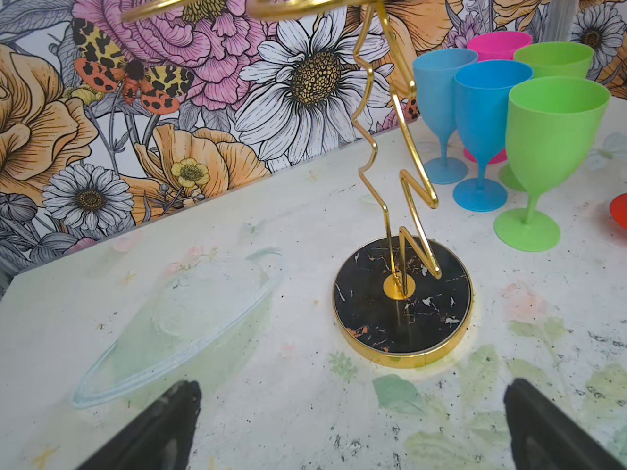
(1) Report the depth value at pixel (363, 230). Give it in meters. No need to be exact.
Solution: The depth is 0.46 m.
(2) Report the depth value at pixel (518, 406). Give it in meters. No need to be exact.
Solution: The depth is 0.09 m.
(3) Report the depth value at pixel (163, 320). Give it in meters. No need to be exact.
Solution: The depth is 0.44 m.
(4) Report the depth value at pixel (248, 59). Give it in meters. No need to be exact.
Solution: The depth is 0.54 m.
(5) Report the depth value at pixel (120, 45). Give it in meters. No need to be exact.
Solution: The depth is 0.50 m.
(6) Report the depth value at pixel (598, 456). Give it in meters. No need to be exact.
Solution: The depth is 0.06 m.
